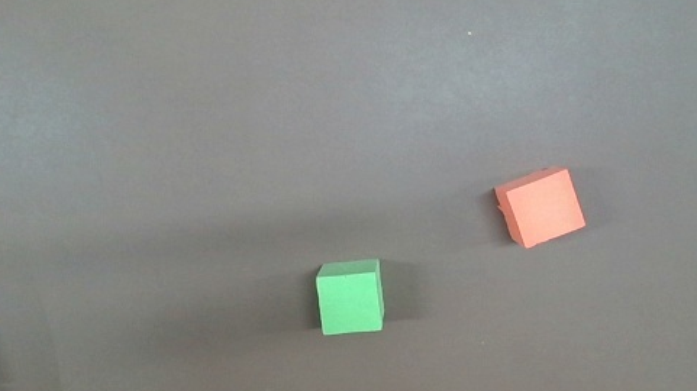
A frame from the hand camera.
(1) With the gripper fingers opening to 2 in, is the green cube at (348, 297) narrow enough to fit between them?
a: Yes
b: No
Solution: b: No
(2) Select up or down. In the frame, which way is the green cube at (348, 297) from the orange block at (541, 207)?
a: down
b: up
Solution: a: down
(3) To get the green cube at (348, 297) over to the orange block at (541, 207), would it have to go right or left in the image?
a: right
b: left
Solution: a: right
